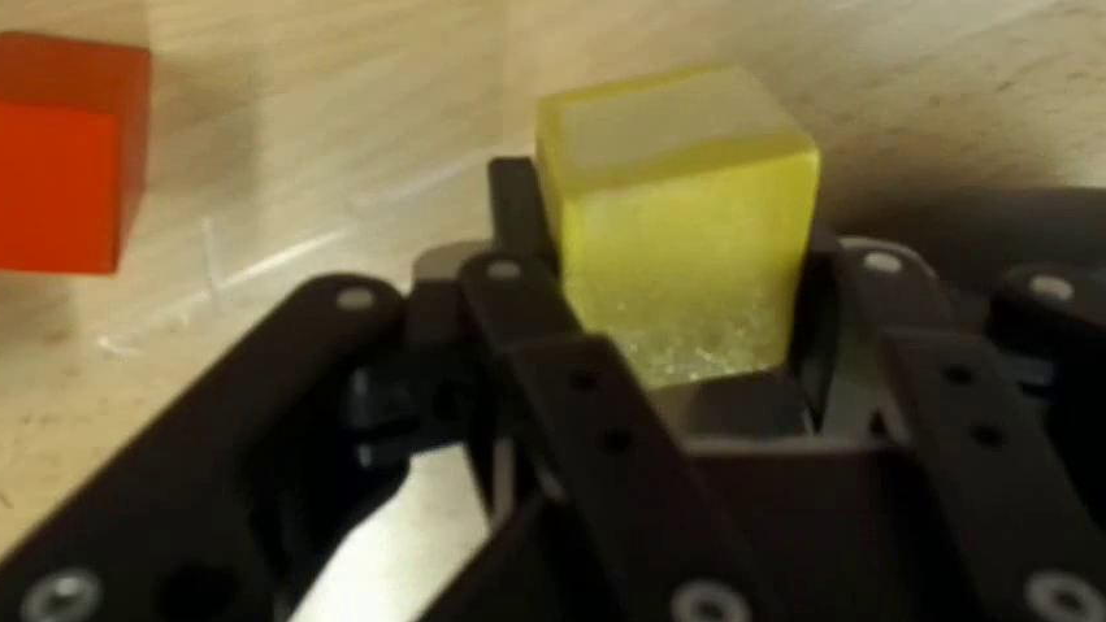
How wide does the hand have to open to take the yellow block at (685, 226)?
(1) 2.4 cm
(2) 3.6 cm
(2)
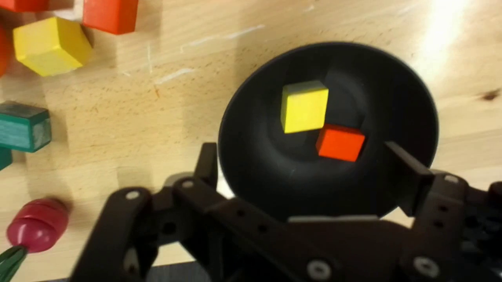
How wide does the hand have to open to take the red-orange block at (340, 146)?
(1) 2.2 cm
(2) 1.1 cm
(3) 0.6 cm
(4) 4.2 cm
(4)
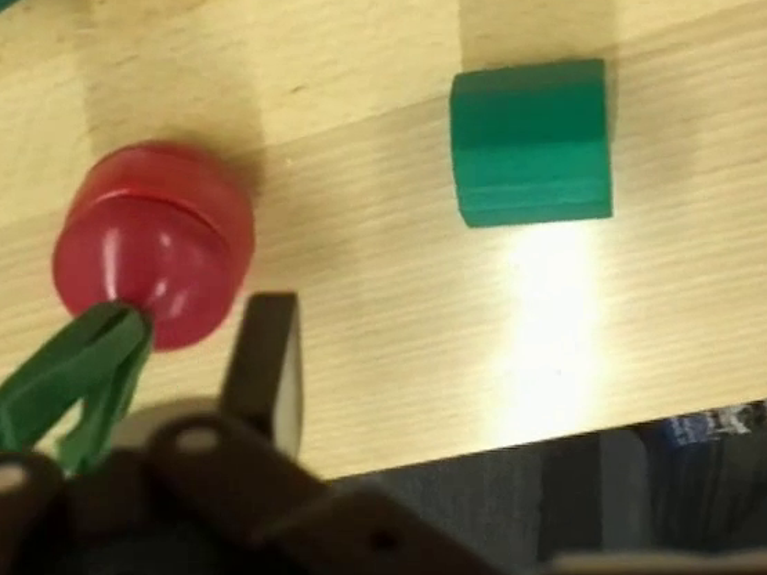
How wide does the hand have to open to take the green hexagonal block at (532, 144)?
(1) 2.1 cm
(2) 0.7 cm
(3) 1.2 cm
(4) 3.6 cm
(4)
